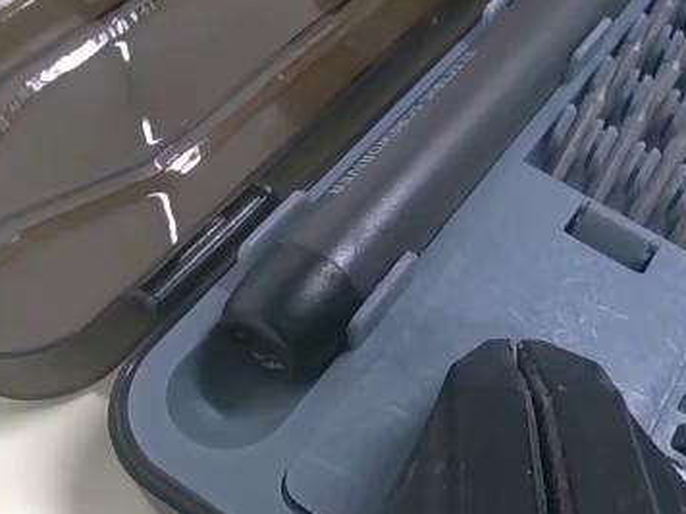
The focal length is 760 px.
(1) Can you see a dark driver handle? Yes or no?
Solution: yes
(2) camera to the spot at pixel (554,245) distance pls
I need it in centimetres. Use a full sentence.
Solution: The spot at pixel (554,245) has a depth from the camera of 11.4 cm.
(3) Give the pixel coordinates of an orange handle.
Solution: There isn't an orange handle in this view.
